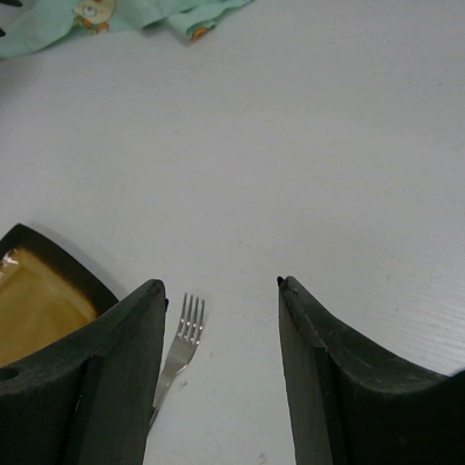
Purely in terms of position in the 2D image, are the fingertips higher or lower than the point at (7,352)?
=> higher
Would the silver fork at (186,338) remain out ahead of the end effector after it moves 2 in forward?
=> yes
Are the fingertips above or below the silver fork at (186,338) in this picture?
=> above
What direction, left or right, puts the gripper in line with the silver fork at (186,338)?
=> left
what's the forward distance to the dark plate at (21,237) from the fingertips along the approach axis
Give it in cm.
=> 23.6 cm
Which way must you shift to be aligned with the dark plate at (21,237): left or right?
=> left
